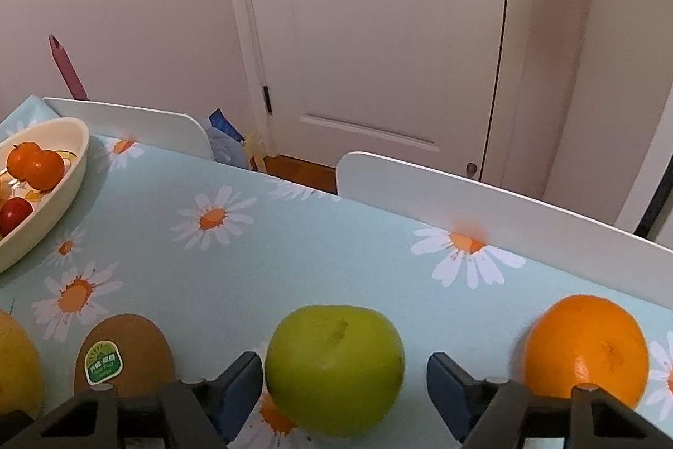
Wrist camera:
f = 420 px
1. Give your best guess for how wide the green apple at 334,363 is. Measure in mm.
44
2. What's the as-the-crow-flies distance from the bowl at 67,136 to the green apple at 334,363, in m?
0.35
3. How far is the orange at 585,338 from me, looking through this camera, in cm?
14
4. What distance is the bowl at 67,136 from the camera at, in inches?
12
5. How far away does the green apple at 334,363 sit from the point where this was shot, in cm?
12
